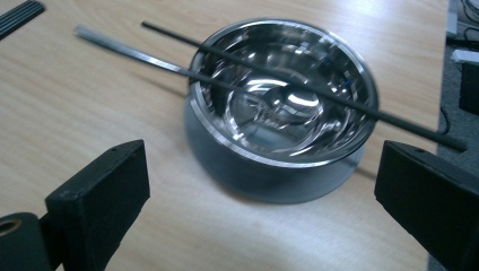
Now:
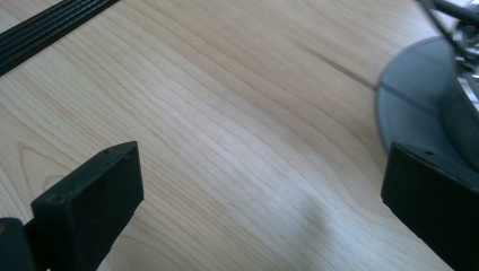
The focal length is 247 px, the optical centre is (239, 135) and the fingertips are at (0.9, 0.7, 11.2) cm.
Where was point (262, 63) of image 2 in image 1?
[101, 93]
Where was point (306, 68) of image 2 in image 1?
[136, 90]
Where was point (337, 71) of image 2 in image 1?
[159, 89]
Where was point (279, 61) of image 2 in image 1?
[115, 89]
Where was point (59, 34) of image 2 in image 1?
out of view
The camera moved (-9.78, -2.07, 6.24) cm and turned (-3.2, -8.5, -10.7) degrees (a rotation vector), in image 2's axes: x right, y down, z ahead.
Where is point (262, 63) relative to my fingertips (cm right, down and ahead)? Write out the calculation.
In image 1: (101, 93)
Lens distortion: small
Corrected for the turn = (101, 93) rotated by (3.2, 8.5, 10.7) degrees = (155, 61)
Shift in x = 155 - 262 = -107 px
Pixels from centre = 155 - 239 = -84 px
Depth = (focal length × move right - pixels from centre × move ahead) / shift = (247 × (-9.78) - (-84) × 6.24) / (-107) = (-2415.66 - (-524.16)) / (-107) = -1891.5 / (-107) = 17.7 cm
Right of the camera = (x - centre x) × depth / focal length = (262 - 239) × 17.7 / 247 = 1.6 cm
Down from the camera = (y - centre y) × depth / focal length = (63 - 135) × 17.7 / 247 = -5.2 cm
From the fingertips = (right, down, depth) - fingertips = (1.6, -5.2, 17.7) - (0.9, 0.7, 11.2) = (0.7, -5.9, 6.5) cm
Between the fingers? no
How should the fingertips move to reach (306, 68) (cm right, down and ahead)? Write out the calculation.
In image 1: (136, 90)
Lens distortion: small
Corrected for the turn = (136, 90) rotated by (3.2, 8.5, 10.7) degrees = (186, 64)
Shift in x = 186 - 306 = -120 px
Pixels from centre = 186 - 239 = -53 px
Depth = (focal length × move right - pixels from centre × move ahead) / shift = (247 × (-9.78) - (-53) × 6.24) / (-120) = (-2415.66 - (-330.72)) / (-120) = -2084.94 / (-120) = 17.4 cm
Right of the camera = (x - centre x) × depth / focal length = (306 - 239) × 17.4 / 247 = 4.7 cm
Down from the camera = (y - centre y) × depth / focal length = (68 - 135) × 17.4 / 247 = -4.7 cm
From the fingertips = (right, down, depth) - fingertips = (4.7, -4.7, 17.4) - (0.9, 0.7, 11.2) = (3.8, -5.4, 6.2) cm
Between the fingers? no
